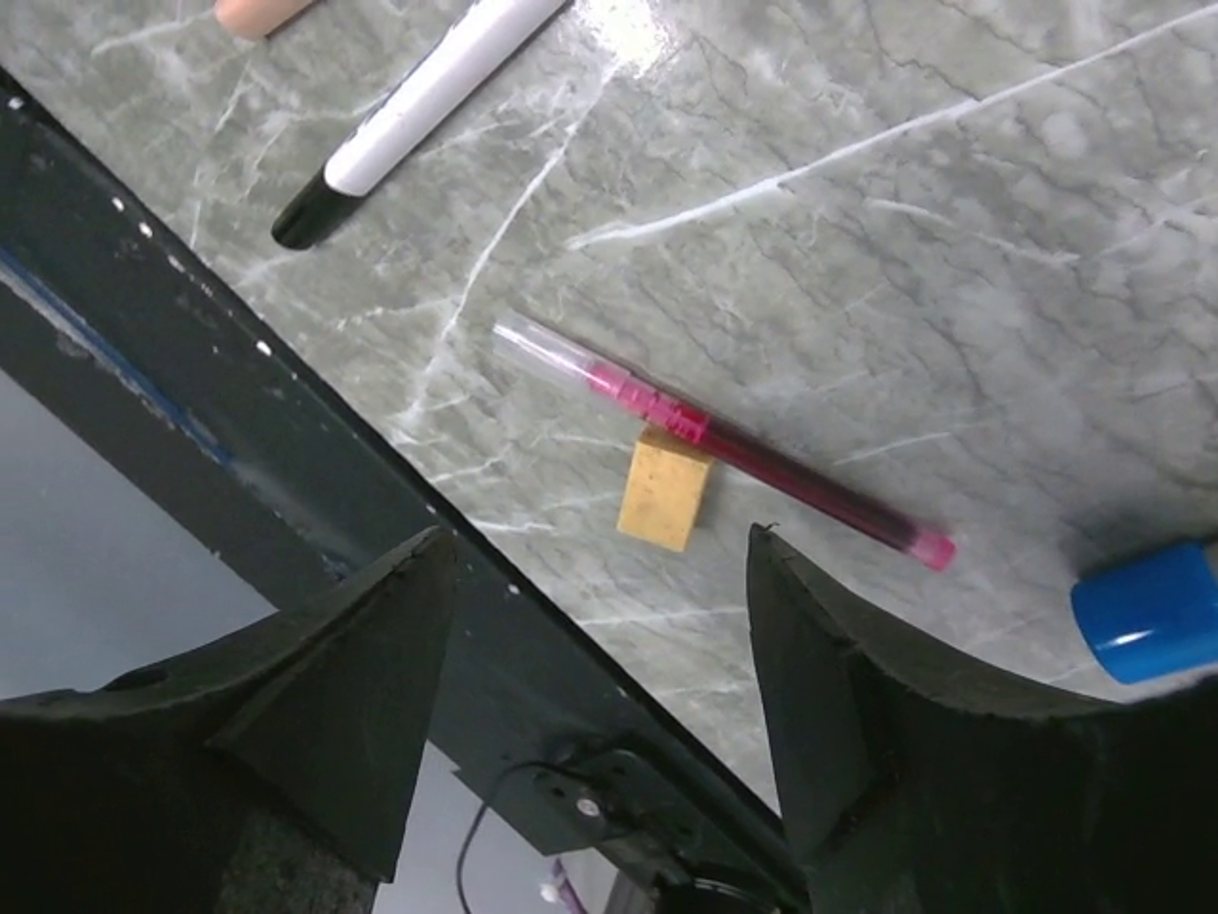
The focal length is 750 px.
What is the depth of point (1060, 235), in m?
0.16
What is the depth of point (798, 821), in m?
0.10
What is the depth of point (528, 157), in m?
0.19
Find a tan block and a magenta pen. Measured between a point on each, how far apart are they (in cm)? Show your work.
Tan block: pixel (667, 490), depth ~ 21.5 cm
Magenta pen: pixel (724, 442), depth ~ 20.8 cm
Difference in the image plane ~ 2.0 cm
Depth difference = 21.5 - 20.8 = 0.7 cm
Total distance = sqrt(difference in the image plane**2 + depth difference**2) = sqrt(2.0**2 + 0.7**2) = 2.1 cm
